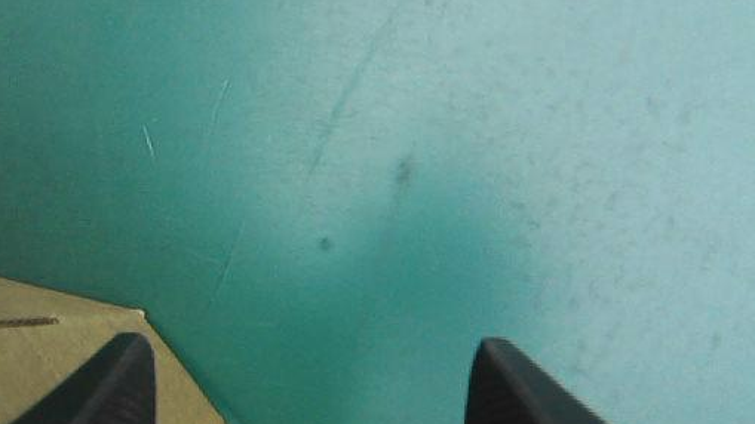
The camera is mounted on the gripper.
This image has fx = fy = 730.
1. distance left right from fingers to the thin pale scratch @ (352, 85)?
About 0.6 in to the right, I think.
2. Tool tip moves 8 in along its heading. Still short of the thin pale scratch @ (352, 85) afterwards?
No.
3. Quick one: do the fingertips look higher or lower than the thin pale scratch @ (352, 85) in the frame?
In the frame, the fingertips appear lower than the thin pale scratch @ (352, 85).
